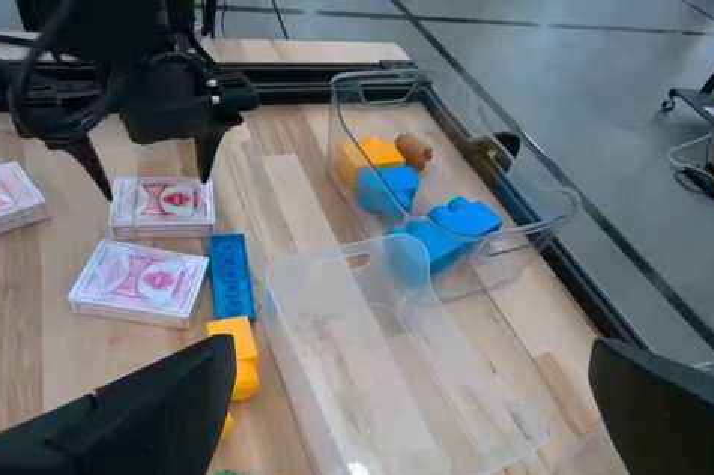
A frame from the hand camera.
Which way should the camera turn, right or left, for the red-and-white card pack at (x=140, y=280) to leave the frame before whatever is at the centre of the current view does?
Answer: right
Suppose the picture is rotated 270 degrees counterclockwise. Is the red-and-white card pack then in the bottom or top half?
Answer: top
